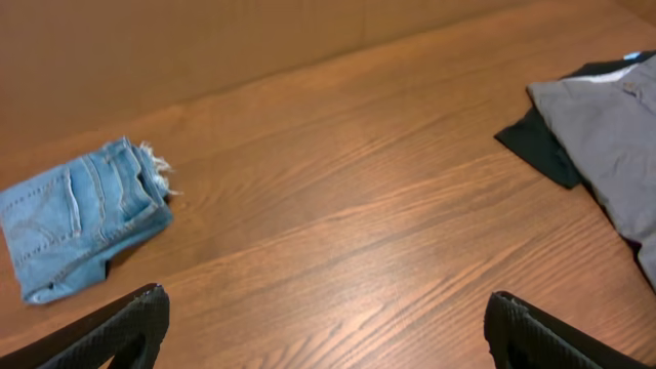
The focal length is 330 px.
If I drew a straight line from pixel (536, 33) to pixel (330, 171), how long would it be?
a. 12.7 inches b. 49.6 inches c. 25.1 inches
c.
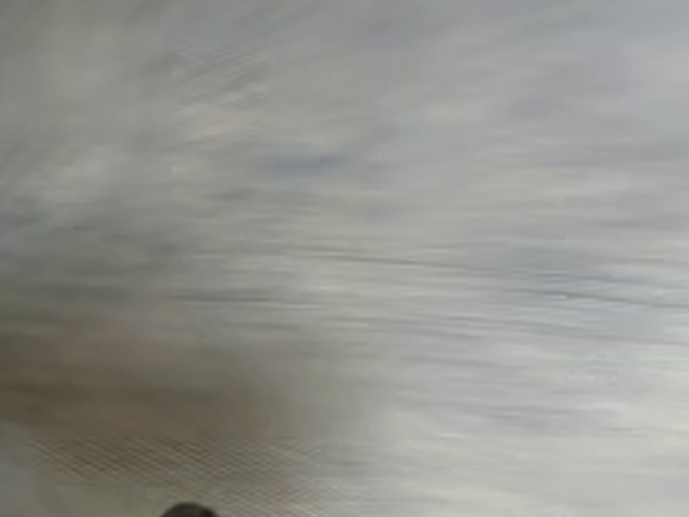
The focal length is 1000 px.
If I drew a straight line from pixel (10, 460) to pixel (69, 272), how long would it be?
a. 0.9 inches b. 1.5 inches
a.
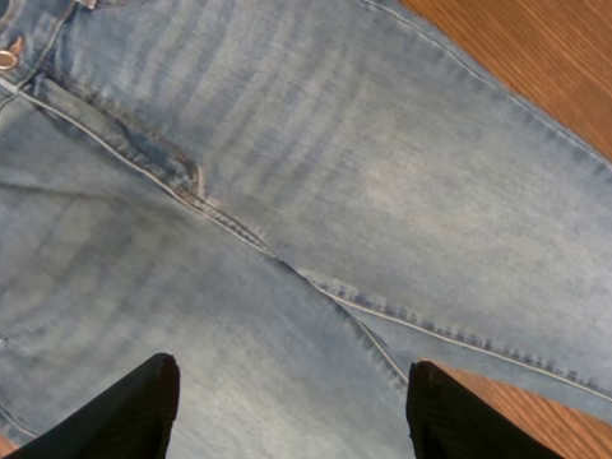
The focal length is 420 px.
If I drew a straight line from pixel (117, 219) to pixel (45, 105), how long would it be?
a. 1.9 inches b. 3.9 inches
b.
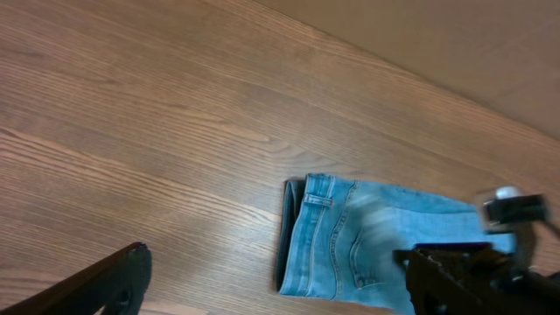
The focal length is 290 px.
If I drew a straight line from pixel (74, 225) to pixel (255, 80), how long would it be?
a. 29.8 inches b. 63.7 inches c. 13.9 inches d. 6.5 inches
c.
